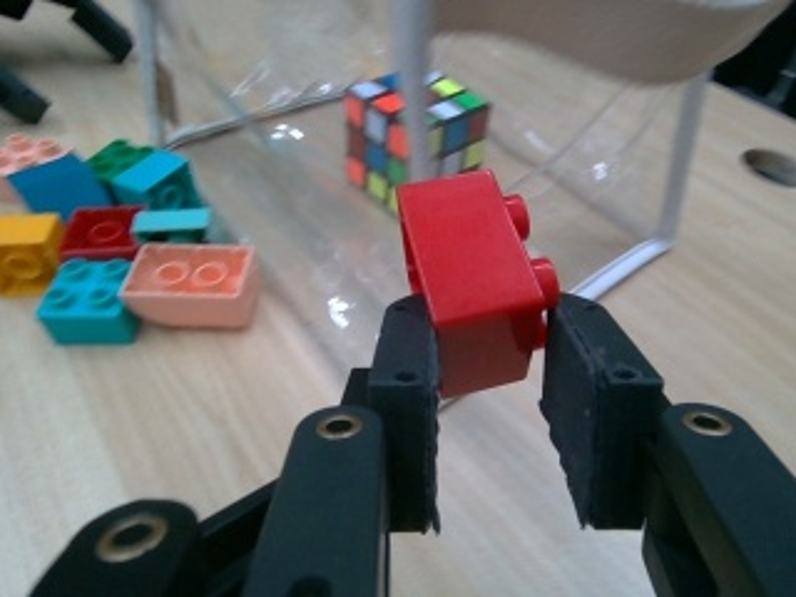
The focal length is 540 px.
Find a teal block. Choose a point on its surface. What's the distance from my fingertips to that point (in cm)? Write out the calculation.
Where the fingertips would meet: pixel (490, 330), depth: about 11.2 cm
Teal block: pixel (83, 314), depth: about 21.6 cm
Forward = object depth - fingertip depth = 21.6 - 11.2 = 10.4 cm
Right of the fingertips: about -15.5 cm
Down from the fingertips: about 0.0 cm
Total distance = sqrt(forward^2 + right^2 + down^2) = sqrt(10.4^2 + (-15.5)^2 + 0.0^2) = 18.7 cm
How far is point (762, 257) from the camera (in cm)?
31.4
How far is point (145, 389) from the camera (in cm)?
21.7
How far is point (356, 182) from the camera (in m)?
0.32
